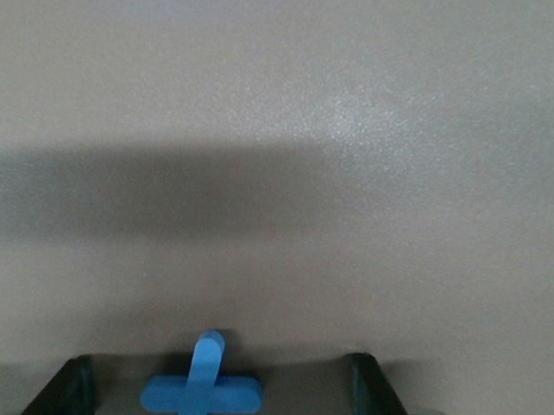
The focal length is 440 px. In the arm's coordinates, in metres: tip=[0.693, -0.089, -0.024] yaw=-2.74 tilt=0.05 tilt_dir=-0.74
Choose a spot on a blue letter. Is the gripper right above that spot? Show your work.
Blue letter: pixel (200, 393)
Going straight down, the gripper lands at: (223, 364)
Error right in the picture ≈ -0.004 m
Error up in the picture ≈ 0.003 m
Picture right, in the arm's axes = (cos(yaw), sin(yaw)) = (cos(-2.74), sin(-2.74)) = (-0.920, -0.391)
Picture up, in the arm's axes = (-sin(yaw), cos(yaw)) = (0.391, -0.920)
Move = error right · picture right + error up · picture up = -0.004 · (-0.920, -0.391) + 0.003 · (0.391, -0.920) = (0.005, -0.001) m
Target = tip + move = (0.693, -0.089) + (0.005, -0.001) = (0.698, -0.090) m
Distance to move = √(0.005² + (-0.001)²) = 0.005 m
Lined up (within 0.02 m)? 0.005 < 0.02, so yes
